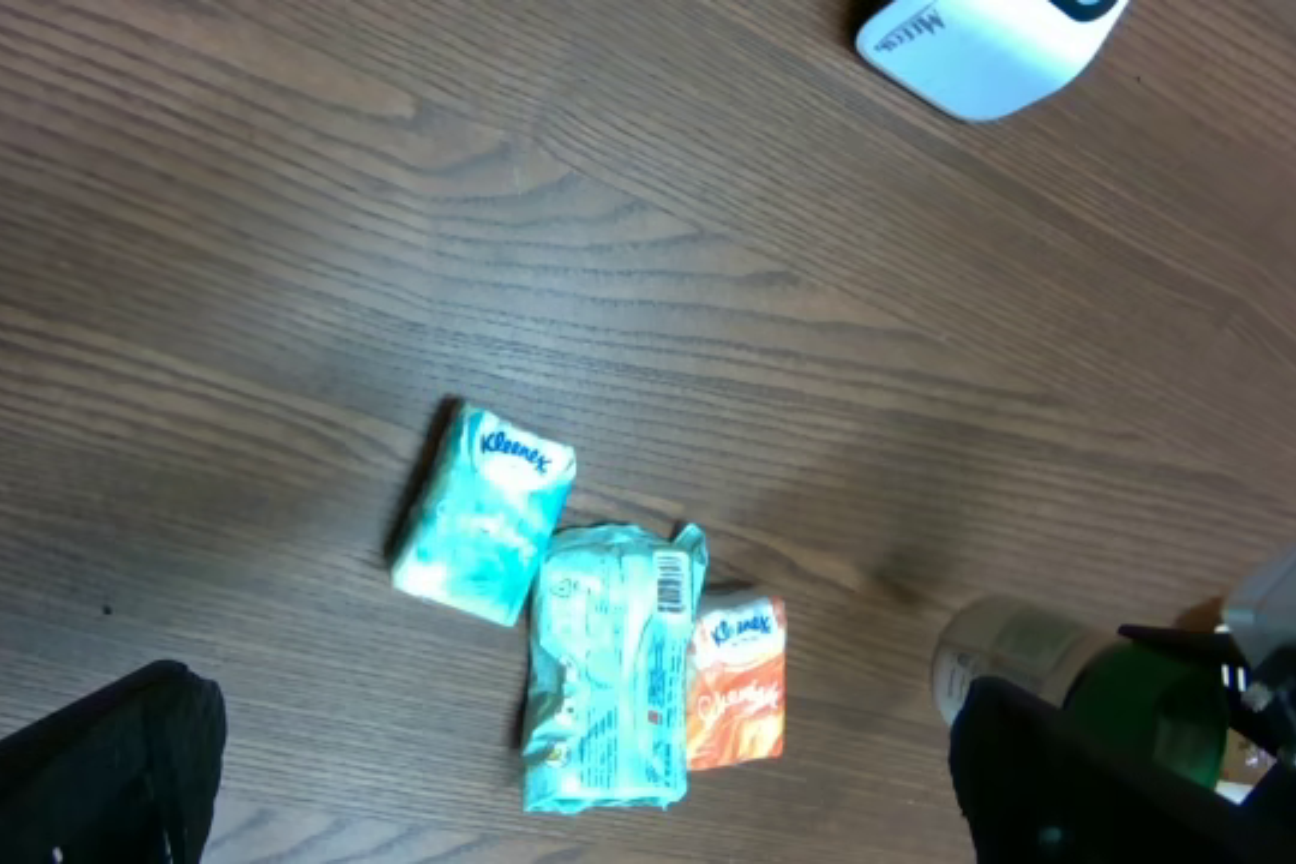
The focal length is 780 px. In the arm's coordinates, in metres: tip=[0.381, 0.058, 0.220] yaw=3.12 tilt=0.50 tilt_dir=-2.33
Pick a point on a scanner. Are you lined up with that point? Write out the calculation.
Scanner: at (982, 37)
Where the gripper would land: (379, 464)
Gap right in the image ≈ 0.242 m
Gap up in the image ≈ 0.178 m
Image right, in the arm's axes = (cos(yaw), sin(yaw)) = (cos(3.12), sin(3.12)) = (-1.000, 0.022)
Image up, in the arm's axes = (-sin(yaw), cos(yaw)) = (-0.022, -1.000)
Move = gap right × image right + gap up × image up = 0.242 × (-1.000, 0.022) + 0.178 × (-0.022, -1.000) = (-0.246, -0.173) m
New position = tip + move = (0.381, 0.058) + (-0.246, -0.173) = (0.135, -0.115) m
Length of the move = √((-0.246)² + (-0.173)²) = 0.301 m
Lined up (within 0.02 m)? 0.301 ≥ 0.02, so no
